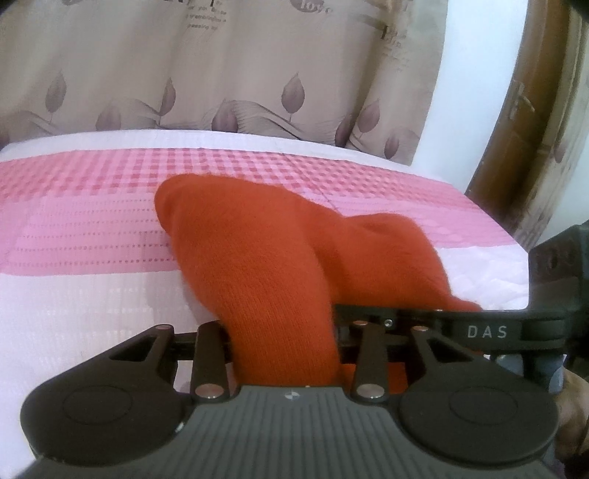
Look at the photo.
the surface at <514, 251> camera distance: 45.8 centimetres.
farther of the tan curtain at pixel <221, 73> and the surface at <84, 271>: The tan curtain at pixel <221, 73>.
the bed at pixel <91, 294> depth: 16.7 centimetres.
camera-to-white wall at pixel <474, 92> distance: 66.1 centimetres.
